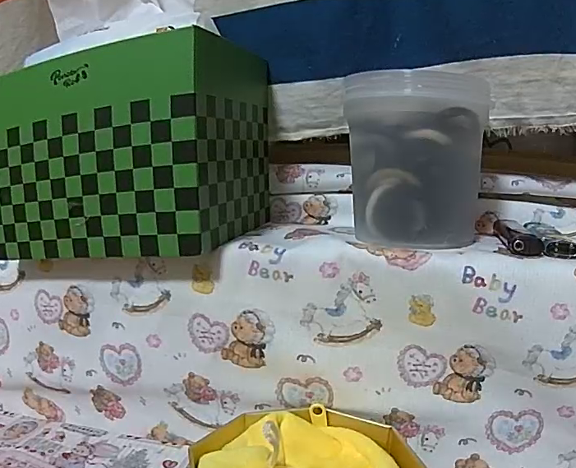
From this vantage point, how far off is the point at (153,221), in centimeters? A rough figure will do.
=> 29 cm
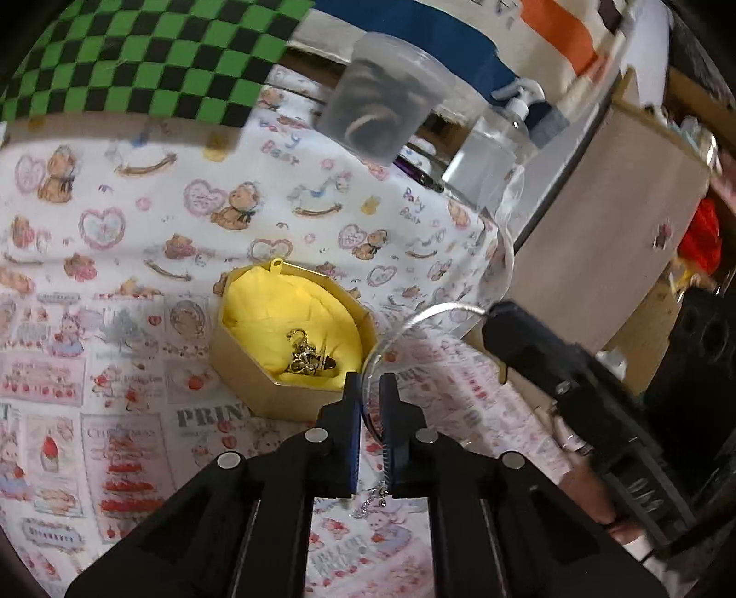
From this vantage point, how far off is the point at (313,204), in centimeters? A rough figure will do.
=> 20 cm
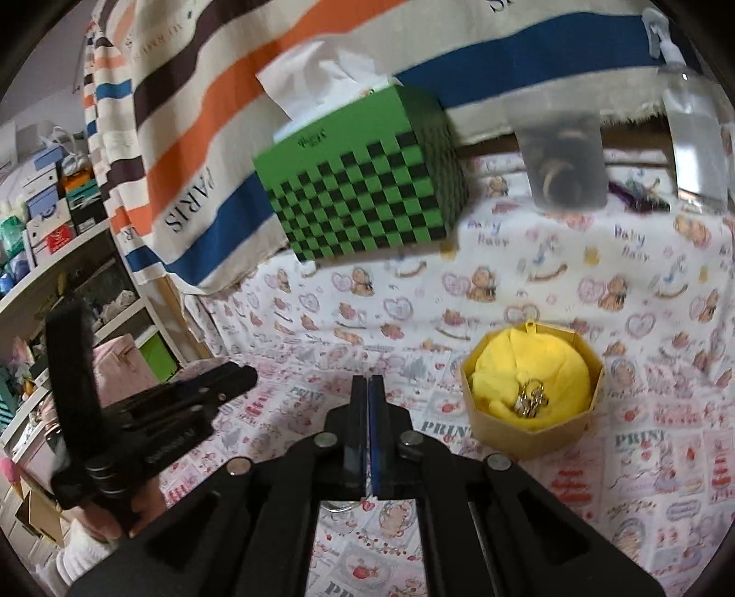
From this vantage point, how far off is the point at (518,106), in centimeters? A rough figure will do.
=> 16 cm
